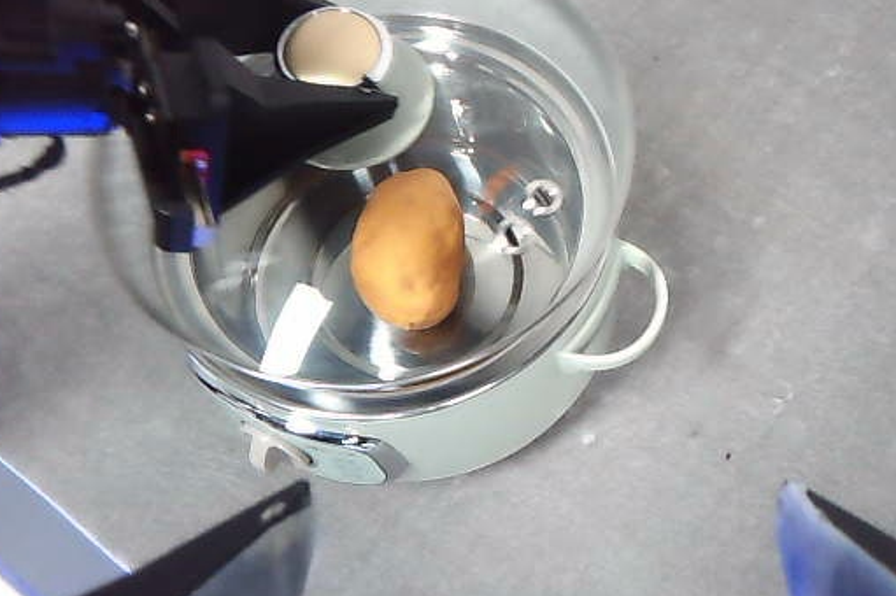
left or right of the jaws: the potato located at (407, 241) left
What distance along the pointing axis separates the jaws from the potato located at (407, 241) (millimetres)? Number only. 300
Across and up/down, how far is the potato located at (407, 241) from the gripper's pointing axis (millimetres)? left: 75, down: 27
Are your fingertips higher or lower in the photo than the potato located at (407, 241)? lower
